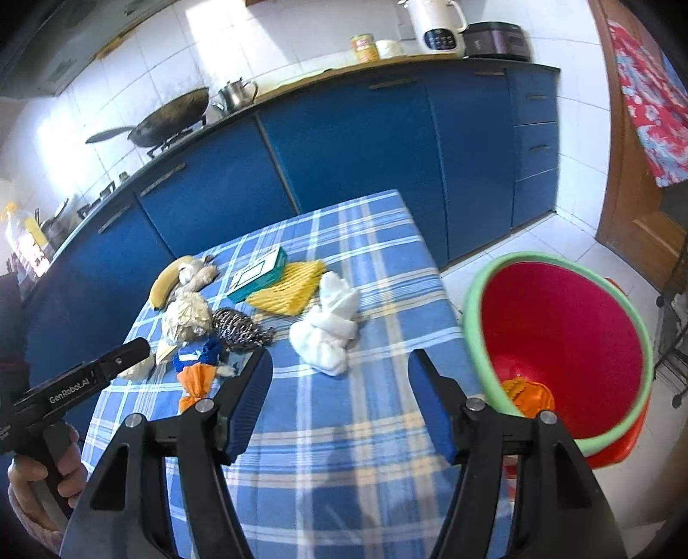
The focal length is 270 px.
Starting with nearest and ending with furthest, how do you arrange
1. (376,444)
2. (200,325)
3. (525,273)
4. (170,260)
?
(376,444)
(200,325)
(525,273)
(170,260)

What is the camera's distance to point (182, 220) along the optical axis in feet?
1.98

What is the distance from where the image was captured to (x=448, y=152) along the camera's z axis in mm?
711

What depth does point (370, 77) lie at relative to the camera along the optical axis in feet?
1.72

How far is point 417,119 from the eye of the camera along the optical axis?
625 mm

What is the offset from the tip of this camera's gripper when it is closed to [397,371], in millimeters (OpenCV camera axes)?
(44, 36, 77)

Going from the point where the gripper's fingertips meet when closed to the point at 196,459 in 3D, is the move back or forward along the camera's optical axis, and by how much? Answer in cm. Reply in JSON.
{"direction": "back", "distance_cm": 7.9}

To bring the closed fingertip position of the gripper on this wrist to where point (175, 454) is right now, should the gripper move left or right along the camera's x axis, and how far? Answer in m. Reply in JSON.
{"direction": "left", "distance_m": 0.055}

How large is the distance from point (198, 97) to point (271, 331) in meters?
0.80

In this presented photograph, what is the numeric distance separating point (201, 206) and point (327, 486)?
67.4cm

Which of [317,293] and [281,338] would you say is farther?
[317,293]

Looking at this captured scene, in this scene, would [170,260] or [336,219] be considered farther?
[170,260]

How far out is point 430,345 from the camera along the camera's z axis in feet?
0.70

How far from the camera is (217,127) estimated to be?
498 mm

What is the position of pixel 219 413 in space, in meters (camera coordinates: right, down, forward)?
(-0.039, 0.041, 0.071)

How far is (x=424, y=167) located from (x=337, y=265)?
0.57 meters

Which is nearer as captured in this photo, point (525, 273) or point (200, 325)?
point (200, 325)

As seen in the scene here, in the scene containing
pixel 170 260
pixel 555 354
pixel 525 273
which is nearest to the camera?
pixel 525 273

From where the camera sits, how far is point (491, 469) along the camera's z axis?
47mm

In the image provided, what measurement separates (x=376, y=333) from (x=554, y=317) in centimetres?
28.1

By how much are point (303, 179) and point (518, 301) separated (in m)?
0.57

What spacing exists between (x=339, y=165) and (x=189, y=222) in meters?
0.43

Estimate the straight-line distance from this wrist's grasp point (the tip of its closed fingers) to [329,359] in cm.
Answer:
8.3

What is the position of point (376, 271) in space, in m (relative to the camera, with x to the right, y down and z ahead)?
(0.040, -0.016, 0.303)

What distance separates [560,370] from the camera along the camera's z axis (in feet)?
0.98

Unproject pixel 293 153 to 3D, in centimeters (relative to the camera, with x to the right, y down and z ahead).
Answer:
(-12.4, -33.1, 59.9)

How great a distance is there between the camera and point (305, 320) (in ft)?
0.76
